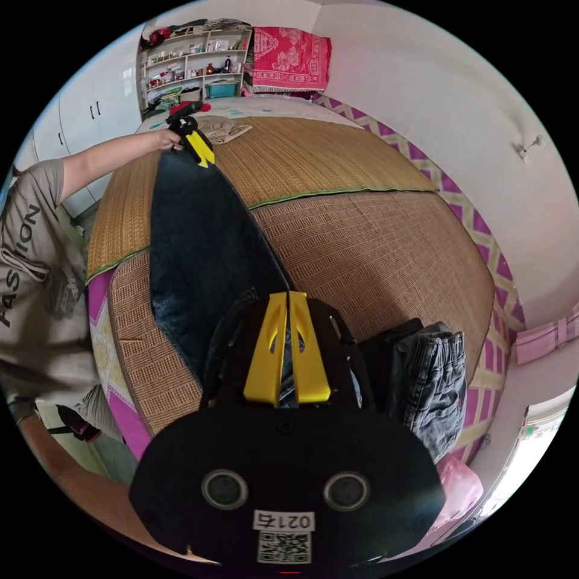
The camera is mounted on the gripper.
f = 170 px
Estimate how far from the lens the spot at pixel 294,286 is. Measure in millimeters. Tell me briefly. The distance between the lens and the spot at pixel 294,286 is 407 millimeters.
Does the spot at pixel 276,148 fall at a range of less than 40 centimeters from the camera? No.
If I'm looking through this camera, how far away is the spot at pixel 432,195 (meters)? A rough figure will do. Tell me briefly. In camera coordinates, the spot at pixel 432,195 has a depth of 0.91 meters.
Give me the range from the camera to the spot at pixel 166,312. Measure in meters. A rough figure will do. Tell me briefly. The distance between the lens and the spot at pixel 166,312 is 0.32 meters.
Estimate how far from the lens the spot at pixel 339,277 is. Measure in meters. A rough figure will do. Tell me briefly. The spot at pixel 339,277 lies at roughly 0.45 meters from the camera.
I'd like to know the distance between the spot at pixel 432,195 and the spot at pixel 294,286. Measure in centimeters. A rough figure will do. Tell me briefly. From the spot at pixel 432,195 to the spot at pixel 294,286 it is 138 centimeters.
